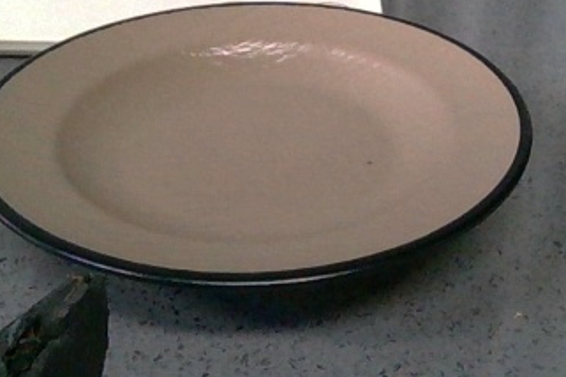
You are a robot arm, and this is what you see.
Determine whether the plate at [245, 141] is within 0.5 metres of the end-effector fingertips. Format: JSON

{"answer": true}

